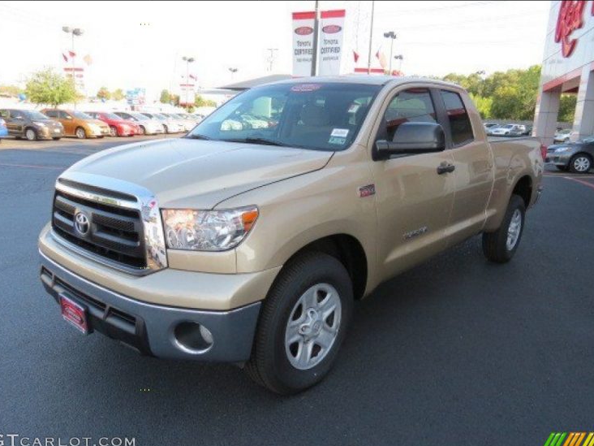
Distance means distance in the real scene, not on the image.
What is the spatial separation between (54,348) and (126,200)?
156 cm

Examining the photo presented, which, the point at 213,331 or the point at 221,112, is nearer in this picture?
the point at 213,331

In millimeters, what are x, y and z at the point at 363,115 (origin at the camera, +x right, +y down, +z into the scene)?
(451, -730, 3333)

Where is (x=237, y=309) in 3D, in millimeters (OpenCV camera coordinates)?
(-289, 422, 2375)

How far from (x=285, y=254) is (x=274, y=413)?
0.95m

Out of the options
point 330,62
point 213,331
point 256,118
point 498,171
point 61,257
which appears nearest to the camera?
point 213,331

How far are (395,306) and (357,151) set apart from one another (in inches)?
68.9

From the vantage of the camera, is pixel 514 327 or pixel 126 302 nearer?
pixel 126 302

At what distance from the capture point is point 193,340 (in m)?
2.48

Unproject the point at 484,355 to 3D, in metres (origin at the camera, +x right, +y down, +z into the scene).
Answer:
(1.33, 0.94, 3.45)

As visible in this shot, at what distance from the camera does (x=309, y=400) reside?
290cm

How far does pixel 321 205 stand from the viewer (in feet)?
9.10

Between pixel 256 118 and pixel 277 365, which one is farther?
pixel 256 118

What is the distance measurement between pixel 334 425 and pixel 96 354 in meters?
1.73

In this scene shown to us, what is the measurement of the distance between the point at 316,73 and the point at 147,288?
16967 millimetres

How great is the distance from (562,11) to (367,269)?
1049 inches

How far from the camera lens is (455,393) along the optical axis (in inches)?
118

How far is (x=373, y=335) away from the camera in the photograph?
12.2 feet

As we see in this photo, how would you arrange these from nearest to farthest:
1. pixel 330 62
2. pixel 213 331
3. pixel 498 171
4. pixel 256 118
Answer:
pixel 213 331 → pixel 256 118 → pixel 498 171 → pixel 330 62

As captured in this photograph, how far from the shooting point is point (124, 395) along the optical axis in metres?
2.92

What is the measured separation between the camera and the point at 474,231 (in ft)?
14.9

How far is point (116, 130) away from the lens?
31.6 meters

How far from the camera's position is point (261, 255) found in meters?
2.45
